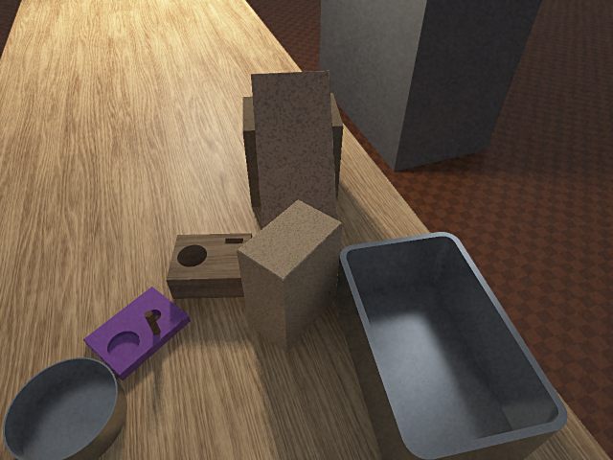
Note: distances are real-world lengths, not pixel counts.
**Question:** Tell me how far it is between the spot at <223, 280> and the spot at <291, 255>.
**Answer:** 4.3 inches

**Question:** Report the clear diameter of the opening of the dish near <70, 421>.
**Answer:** 3.0 inches

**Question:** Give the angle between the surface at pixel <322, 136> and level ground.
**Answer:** 50 degrees

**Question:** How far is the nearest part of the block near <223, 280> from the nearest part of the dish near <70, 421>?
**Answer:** 3.4 inches

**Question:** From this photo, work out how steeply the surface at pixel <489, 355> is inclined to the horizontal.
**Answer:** 90 degrees

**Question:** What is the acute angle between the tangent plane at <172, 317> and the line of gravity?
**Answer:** 90 degrees

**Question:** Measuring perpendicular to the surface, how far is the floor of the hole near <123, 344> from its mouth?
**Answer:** 0.2 inches

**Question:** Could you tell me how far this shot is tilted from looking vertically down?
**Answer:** 45 degrees

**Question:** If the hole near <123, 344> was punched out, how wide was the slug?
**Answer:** 1.1 inches

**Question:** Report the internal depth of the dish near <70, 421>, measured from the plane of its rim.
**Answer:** 0.9 inches

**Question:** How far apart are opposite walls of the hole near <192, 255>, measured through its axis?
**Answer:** 1.1 inches

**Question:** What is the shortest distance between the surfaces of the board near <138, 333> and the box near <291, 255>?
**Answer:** 2.2 inches

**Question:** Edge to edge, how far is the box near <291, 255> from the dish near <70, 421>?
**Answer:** 4.5 inches

